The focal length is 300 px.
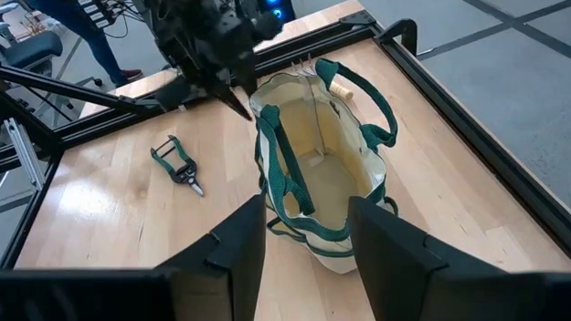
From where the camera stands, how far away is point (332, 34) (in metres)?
0.636

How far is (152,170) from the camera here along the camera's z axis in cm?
53.2

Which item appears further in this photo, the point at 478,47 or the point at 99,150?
the point at 478,47

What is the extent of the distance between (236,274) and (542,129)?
1715 millimetres

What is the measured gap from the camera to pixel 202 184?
0.476 metres

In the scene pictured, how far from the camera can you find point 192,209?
17.71 inches

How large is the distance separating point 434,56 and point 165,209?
1877 millimetres

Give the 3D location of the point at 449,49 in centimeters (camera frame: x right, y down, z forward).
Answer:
(100.7, -68.3, 181.6)

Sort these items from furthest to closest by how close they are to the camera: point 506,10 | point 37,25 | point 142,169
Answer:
1. point 37,25
2. point 506,10
3. point 142,169

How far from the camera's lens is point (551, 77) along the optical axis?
4.877 feet

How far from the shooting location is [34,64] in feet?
7.247

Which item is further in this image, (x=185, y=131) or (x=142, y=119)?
(x=142, y=119)

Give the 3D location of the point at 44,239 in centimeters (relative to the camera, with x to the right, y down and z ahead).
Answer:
(-41.0, 13.5, 49.5)

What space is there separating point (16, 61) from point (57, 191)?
2365 millimetres

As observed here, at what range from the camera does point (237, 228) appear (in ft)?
0.255

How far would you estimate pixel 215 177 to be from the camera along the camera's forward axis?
478 millimetres

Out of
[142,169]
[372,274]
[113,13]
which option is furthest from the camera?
[113,13]

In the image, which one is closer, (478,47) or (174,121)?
(174,121)

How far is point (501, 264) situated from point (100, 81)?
325.2 centimetres

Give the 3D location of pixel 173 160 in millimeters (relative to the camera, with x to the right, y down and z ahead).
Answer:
(-204, -1, 534)

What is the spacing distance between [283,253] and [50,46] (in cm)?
279.6

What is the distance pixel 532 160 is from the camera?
124.3cm

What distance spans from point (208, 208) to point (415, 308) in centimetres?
40.7
